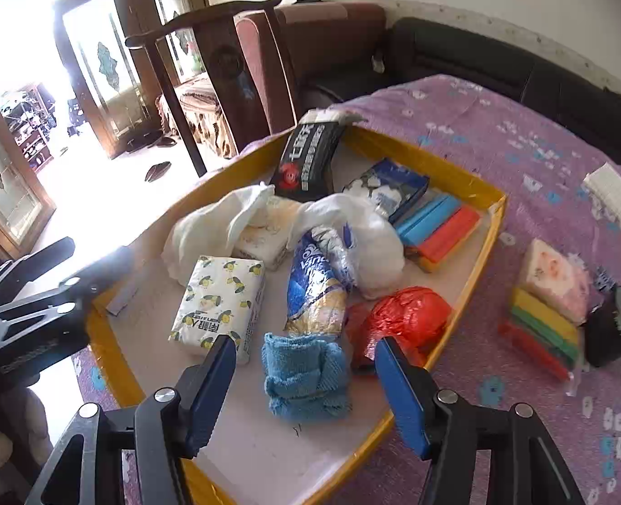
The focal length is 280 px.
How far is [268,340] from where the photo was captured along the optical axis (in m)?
0.139

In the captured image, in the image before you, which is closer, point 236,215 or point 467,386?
point 467,386

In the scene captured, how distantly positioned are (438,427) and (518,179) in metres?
0.337

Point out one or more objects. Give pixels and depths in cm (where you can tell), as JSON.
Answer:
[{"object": "yellow-rimmed tray", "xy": [481, 254], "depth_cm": 17.8}, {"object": "lemon-print tissue pack", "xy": [218, 306], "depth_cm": 17.7}, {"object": "folded blue towel", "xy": [305, 376], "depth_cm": 12.9}, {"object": "purple-covered bench", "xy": [513, 145], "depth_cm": 33.4}, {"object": "red plastic bag", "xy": [400, 317], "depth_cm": 15.4}, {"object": "pink pack", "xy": [554, 279]}]

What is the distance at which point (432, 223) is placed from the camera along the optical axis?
0.707ft

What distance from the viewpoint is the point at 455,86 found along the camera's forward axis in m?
0.487

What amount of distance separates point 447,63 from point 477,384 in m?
1.568

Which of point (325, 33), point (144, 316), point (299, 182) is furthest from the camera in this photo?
point (325, 33)

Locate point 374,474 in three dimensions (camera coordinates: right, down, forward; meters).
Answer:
(0.040, 0.133, 0.126)

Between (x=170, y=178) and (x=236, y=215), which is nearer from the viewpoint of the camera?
(x=236, y=215)

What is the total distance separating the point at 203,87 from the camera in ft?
4.970

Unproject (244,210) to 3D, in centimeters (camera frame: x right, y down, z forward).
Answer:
(-4.9, -3.1, 20.2)

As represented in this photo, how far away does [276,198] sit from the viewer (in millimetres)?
250

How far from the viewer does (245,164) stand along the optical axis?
0.882 feet

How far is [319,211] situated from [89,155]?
3567 millimetres

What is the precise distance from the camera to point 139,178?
184.5 centimetres

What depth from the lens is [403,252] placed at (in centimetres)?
21.3

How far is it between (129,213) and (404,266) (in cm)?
190.0
